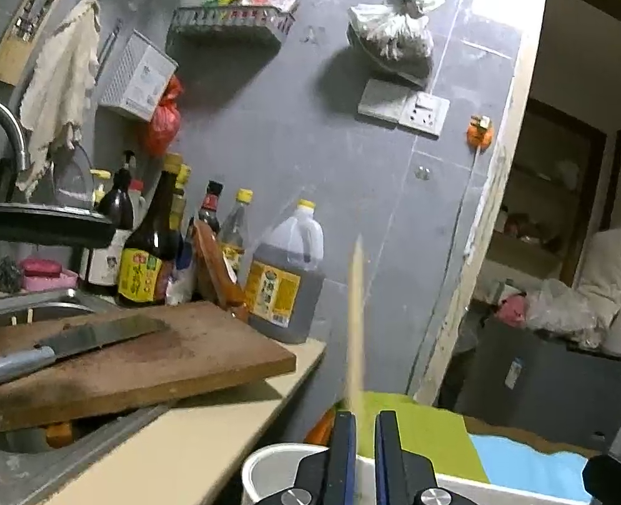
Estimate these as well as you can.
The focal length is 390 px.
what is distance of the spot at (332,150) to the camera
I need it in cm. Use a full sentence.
Judging by eye, the spot at (332,150) is 75.9 cm from the camera.

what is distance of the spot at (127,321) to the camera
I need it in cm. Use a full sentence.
Judging by eye, the spot at (127,321) is 47.4 cm from the camera.

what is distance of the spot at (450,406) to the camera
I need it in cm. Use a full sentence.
Judging by eye, the spot at (450,406) is 154.3 cm from the camera.

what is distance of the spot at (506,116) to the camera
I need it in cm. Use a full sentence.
Judging by eye, the spot at (506,116) is 69.9 cm from the camera.

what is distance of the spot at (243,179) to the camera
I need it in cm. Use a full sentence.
Judging by eye, the spot at (243,179) is 79.3 cm from the camera.

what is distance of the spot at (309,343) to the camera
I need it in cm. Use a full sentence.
Judging by eye, the spot at (309,343) is 71.6 cm from the camera.

